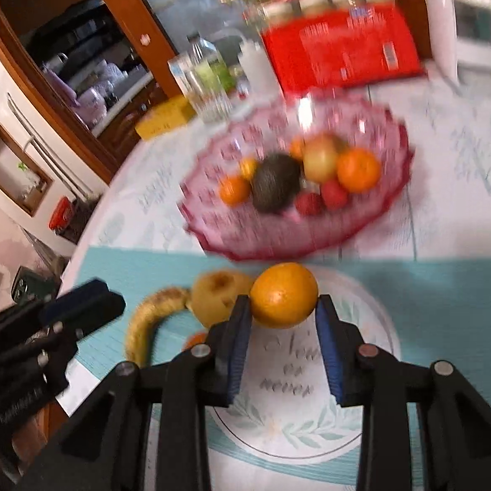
Query: Determine whether the larger orange at (283, 295) is narrower than 1 cm.
Result: no
Query: 2.3 cm wide hole, the avocado pass or not
Result: no
Query: Which one is less deep in the scene, the avocado or the larger orange at (283, 295)?
Result: larger orange
